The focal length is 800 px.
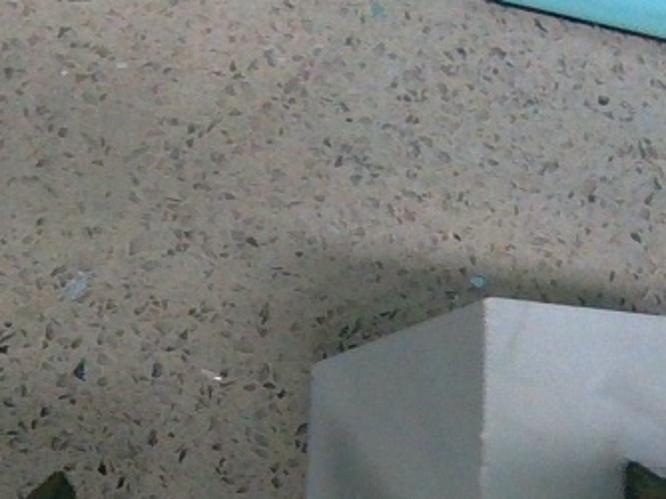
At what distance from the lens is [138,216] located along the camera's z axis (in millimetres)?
169

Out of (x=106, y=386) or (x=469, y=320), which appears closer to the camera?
(x=469, y=320)

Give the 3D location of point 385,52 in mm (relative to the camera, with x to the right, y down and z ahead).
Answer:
(12, -46, 198)

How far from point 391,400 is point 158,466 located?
0.191 ft

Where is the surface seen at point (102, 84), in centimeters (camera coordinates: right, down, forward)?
(-5.0, -3.5, 17.4)

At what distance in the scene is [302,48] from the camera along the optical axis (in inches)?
7.53

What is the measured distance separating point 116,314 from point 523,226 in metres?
0.10

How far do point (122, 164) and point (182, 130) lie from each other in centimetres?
1.6

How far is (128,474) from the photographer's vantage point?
154 millimetres

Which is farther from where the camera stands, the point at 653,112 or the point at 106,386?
the point at 653,112

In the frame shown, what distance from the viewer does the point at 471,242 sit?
0.630 feet

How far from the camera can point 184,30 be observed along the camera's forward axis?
0.18 metres

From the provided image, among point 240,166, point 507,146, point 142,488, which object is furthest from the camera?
point 507,146

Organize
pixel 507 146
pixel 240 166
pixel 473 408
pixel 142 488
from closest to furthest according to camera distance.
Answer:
pixel 473 408
pixel 142 488
pixel 240 166
pixel 507 146

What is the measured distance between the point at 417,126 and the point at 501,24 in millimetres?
37

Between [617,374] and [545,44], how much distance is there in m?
0.13

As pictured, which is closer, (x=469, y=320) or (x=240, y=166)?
(x=469, y=320)

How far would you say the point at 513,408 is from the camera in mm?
97

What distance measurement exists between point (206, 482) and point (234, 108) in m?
0.08

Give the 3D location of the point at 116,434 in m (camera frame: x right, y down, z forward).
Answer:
(-0.044, 0.037, 0.156)

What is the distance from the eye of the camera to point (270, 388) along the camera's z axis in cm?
16.8

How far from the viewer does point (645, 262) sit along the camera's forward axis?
0.21 m

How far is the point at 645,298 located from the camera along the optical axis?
0.20m
